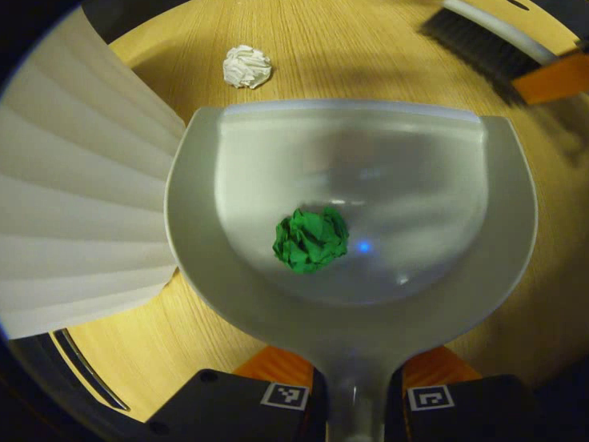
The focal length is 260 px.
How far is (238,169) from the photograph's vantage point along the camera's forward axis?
0.164 metres

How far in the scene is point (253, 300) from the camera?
13.3 cm

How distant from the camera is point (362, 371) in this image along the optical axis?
0.086 m

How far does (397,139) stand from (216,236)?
0.435 feet

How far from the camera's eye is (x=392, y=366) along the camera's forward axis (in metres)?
0.083

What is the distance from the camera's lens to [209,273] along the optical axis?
0.130m

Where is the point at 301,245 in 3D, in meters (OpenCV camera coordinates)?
(0.004, 0.016, 0.143)

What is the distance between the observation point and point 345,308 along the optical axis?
140mm

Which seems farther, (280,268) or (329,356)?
(280,268)

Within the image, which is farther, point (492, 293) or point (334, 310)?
point (334, 310)

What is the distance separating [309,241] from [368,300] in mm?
54

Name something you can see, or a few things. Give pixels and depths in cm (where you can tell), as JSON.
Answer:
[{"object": "crumpled green paper ball", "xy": [311, 239], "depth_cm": 14.3}, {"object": "translucent grey plastic dustpan", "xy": [354, 189], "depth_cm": 15.3}, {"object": "white ribbed garbage bin", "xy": [74, 197]}]

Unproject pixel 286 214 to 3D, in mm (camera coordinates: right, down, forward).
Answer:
(-5, -4, 158)

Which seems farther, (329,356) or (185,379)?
(185,379)

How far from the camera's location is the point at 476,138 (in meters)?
0.128

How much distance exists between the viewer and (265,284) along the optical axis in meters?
0.152

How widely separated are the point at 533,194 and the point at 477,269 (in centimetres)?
6.0

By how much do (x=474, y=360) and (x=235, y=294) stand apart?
8.59 inches
